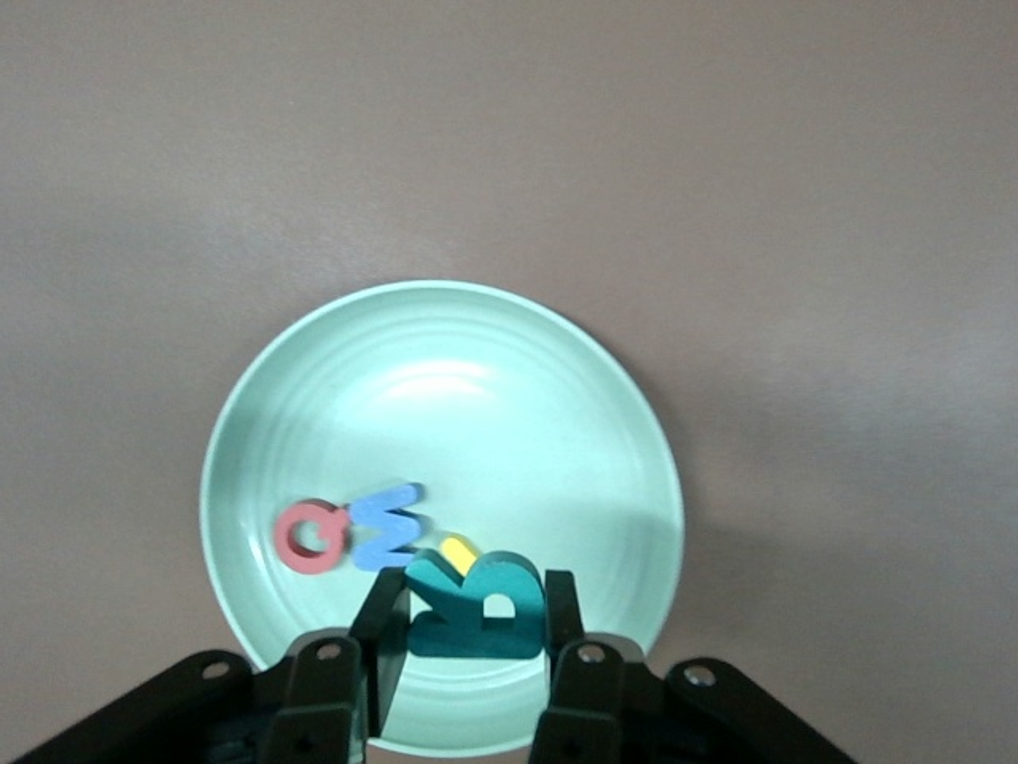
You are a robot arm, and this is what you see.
In camera coordinates, the teal letter has a depth of 14.3 cm.
The breadth of the teal letter is about 2.8 cm.
From the viewpoint of this photo, the mint green plate is 26.6 cm away.
